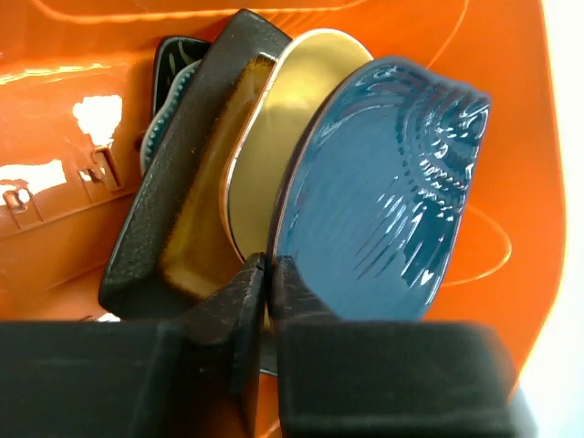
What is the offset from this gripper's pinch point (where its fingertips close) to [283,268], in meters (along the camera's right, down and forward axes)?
(0.005, -0.001, -0.025)

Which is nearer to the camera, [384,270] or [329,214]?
[329,214]

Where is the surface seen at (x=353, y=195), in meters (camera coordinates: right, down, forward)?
(0.033, -0.013, 0.175)

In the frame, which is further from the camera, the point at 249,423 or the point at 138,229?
the point at 138,229

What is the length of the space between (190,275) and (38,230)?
0.272ft

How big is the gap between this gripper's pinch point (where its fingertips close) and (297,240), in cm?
1.5

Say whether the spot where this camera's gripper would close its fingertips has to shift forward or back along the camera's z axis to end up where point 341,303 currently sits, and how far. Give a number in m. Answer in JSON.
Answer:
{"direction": "forward", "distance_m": 0.024}

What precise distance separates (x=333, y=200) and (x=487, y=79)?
0.225 meters

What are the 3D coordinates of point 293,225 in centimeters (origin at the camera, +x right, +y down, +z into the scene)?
(0.3, 0.1, 15.2)

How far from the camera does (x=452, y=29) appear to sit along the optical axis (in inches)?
11.54

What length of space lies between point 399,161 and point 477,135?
55 mm

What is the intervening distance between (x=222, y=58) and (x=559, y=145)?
0.268 m

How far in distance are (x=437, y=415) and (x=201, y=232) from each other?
0.542 ft

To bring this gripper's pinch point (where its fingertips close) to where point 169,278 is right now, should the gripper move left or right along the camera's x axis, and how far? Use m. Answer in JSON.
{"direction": "left", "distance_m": 0.049}

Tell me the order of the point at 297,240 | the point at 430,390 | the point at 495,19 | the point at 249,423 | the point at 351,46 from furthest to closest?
the point at 495,19 → the point at 351,46 → the point at 297,240 → the point at 249,423 → the point at 430,390

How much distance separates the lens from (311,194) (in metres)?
0.157

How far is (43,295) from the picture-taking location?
18.2 cm

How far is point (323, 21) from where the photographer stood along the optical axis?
11.01 inches

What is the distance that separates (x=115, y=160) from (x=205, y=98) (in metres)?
0.064

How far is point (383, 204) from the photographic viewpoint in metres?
0.189

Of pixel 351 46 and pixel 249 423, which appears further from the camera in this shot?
pixel 351 46

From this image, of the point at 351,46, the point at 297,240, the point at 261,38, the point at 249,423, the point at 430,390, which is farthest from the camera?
the point at 261,38

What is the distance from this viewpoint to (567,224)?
289mm

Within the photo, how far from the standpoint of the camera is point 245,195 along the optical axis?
0.604 feet

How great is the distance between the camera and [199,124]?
18.8 cm

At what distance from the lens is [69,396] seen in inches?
1.21

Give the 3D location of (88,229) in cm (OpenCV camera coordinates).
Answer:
(-10.8, 0.4, 19.6)
